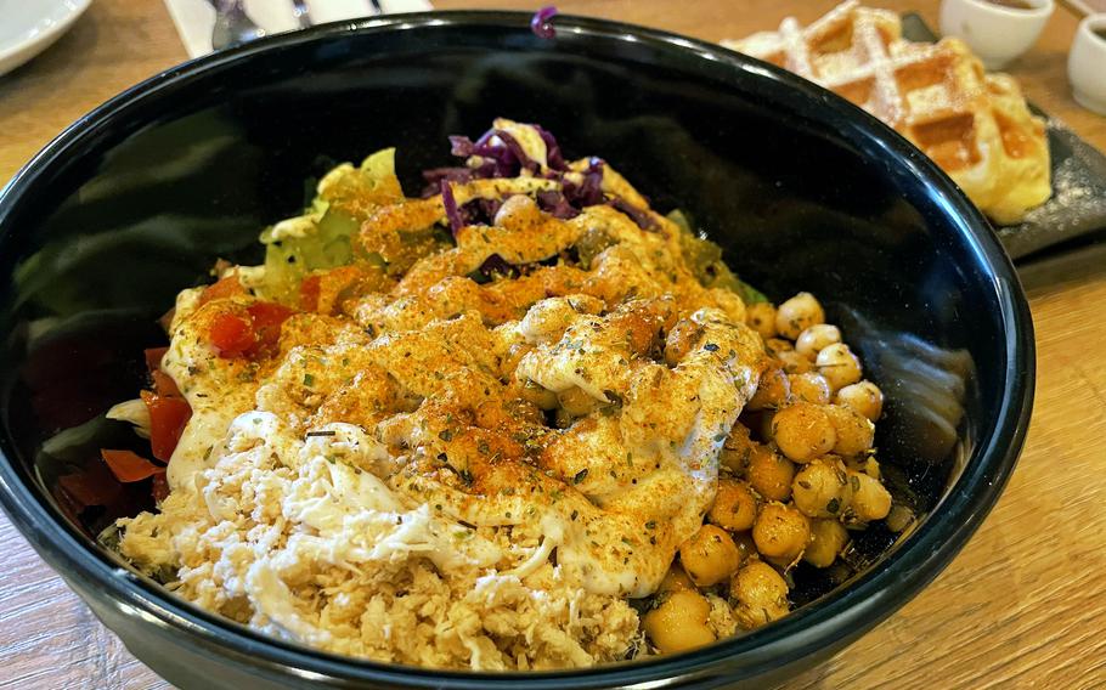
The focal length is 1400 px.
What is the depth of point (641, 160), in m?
0.304
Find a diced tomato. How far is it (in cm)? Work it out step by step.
Location: (248, 331)
Edge pixels: (212, 344), (294, 312)
Span in pixels = sqrt((294 - 212)^2 + (344 - 312)^2) = 88 px
Real span: about 1.6 cm
Distance = focal length * real span / span in pixels = 1400 * 1.6 / 88 = 25.5 cm
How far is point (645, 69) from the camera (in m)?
0.289
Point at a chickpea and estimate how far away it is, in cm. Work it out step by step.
Location: (680, 622)
Edge pixels: (647, 634), (710, 610)
Span in pixels = sqrt((710 - 647)^2 + (634 - 610)^2) = 67 px
Real span: about 1.1 cm
Distance = focal length * real span / span in pixels = 1400 * 1.1 / 67 = 23.0 cm
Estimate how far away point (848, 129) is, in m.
0.271
